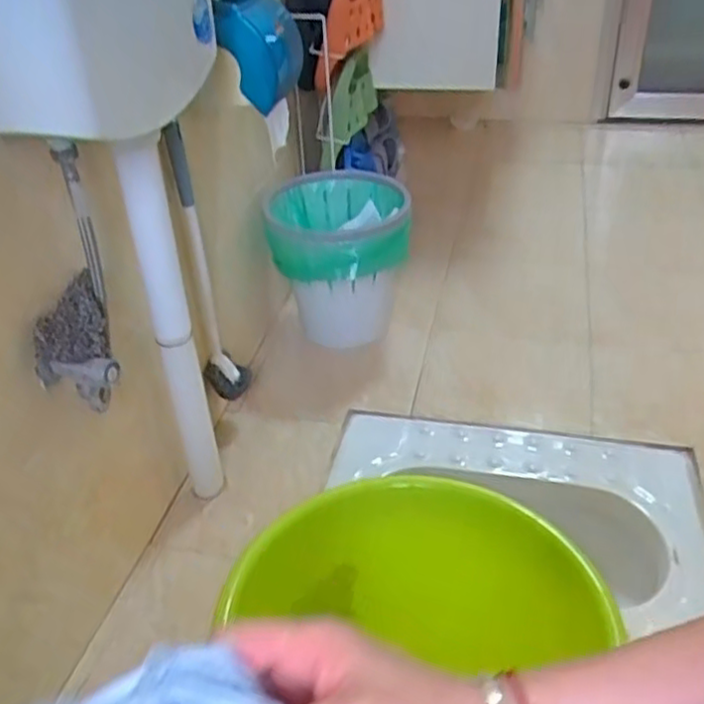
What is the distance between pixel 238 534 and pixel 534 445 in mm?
477

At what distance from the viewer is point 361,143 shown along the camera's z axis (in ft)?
4.949

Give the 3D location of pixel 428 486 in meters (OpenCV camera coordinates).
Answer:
(0.072, 0.127, 0.683)

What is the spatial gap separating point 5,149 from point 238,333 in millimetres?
611

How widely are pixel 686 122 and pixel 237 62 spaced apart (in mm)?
1600

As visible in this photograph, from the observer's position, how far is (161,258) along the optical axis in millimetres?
871

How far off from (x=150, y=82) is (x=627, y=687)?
2.517 feet

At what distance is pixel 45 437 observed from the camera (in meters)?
0.783

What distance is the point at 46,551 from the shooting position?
786 millimetres

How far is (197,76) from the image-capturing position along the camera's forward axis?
2.773 feet

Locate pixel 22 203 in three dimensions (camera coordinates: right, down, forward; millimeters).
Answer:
(-324, -146, 713)

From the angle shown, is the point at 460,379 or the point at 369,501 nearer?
the point at 369,501

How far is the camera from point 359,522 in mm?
689

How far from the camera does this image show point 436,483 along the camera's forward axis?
687 millimetres

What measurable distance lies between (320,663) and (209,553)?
29.82 inches

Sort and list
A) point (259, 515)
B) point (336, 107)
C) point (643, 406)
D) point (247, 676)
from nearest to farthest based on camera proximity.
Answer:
1. point (247, 676)
2. point (259, 515)
3. point (643, 406)
4. point (336, 107)

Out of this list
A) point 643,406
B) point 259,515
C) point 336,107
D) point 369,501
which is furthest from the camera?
point 336,107

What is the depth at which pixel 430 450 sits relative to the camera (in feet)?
3.812

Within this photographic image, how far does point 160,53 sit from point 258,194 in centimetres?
55.9

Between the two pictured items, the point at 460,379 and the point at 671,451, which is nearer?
the point at 671,451

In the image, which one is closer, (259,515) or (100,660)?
(100,660)

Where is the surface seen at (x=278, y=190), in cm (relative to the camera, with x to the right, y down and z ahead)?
(-13.8, -30.2, 135.7)

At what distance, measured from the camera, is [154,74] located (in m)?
0.815
